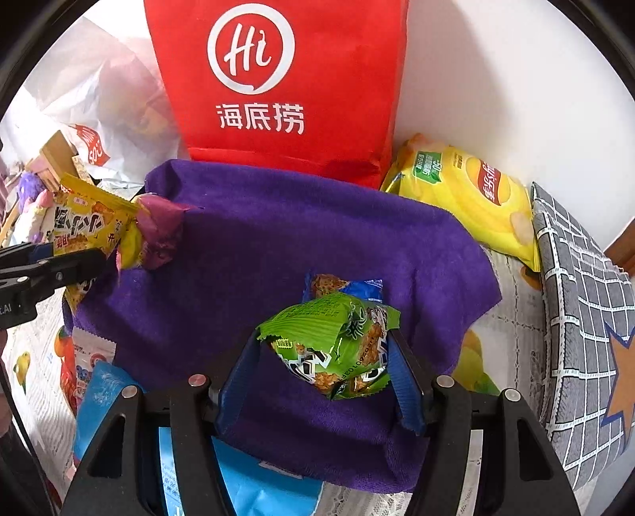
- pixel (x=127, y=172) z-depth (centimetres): 23.9
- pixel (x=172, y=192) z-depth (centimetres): 24.4
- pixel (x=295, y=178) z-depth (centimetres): 20.9
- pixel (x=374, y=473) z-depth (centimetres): 9.4
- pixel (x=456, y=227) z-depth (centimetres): 17.5
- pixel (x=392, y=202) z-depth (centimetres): 19.3
